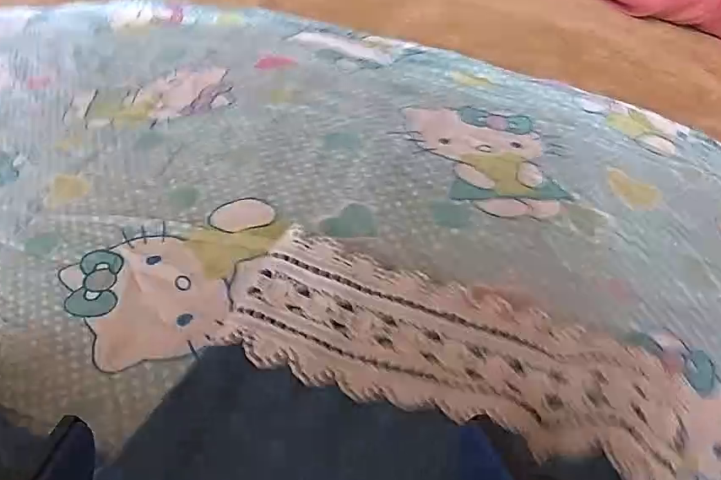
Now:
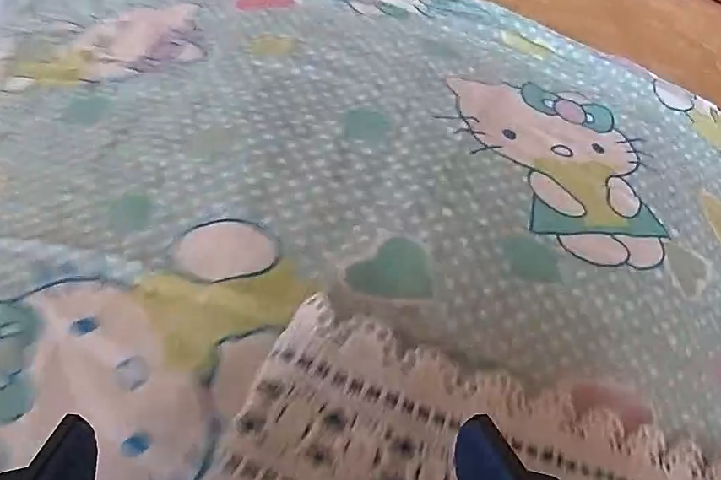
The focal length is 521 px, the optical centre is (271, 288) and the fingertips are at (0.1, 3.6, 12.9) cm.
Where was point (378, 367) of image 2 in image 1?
[330, 262]
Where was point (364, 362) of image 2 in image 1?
[322, 259]
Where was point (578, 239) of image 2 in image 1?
[489, 202]
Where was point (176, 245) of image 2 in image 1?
[212, 214]
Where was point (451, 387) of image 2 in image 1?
[377, 275]
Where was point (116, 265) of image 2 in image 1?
[174, 226]
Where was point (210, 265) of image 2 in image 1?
[233, 223]
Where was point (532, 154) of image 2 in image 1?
[460, 152]
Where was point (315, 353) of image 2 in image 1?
[291, 252]
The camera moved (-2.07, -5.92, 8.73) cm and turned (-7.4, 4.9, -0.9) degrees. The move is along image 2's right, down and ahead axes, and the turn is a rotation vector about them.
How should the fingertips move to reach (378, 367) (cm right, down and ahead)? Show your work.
In image 1: (330, 262)
Lens distortion: small
Corrected for the turn = (330, 262) rotated by (7.4, -4.9, 0.9) degrees = (287, 195)
Parallax in y = 195 − 367 = -172 px
Pixels from centre = 195 − 288 = -93 px
Depth = (focal length × move down − pixels from centre × move ahead) ÷ parallax = (521 × (-5.92) − (-93) × 8.73) ÷ (-172) = (-3084.32 − (-811.89)) ÷ (-172) = -2272.43 ÷ (-172) = 13.2 cm
Right of the camera = (x − centre x) × depth ÷ focal length = (378 − 271) × 13.2 ÷ 521 = 2.7 cm
Down from the camera = (y − centre y) × depth ÷ focal length = (367 − 288) × 13.2 ÷ 521 = 2.0 cm
From the fingertips = (right, down, depth) − fingertips = (2.7, 2.0, 13.2) − (0.1, 3.6, 12.9) = (2.6, -1.6, 0.3) cm
Between the fingers? maybe
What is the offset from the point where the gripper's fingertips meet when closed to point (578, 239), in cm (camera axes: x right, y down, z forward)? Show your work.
In image 1: (489, 202)
Lens distortion: too large to triangulate
Depth ≈ 16.9 cm
Right of the camera ≈ 11.4 cm
Down from the camera ≈ -1.8 cm
From the fingertips = (right, down, depth) − fingertips = (11.4, -1.8, 16.9) − (0.1, 3.6, 12.9) = (11.3, -5.4, 4.0) cm
Between the fingers? no
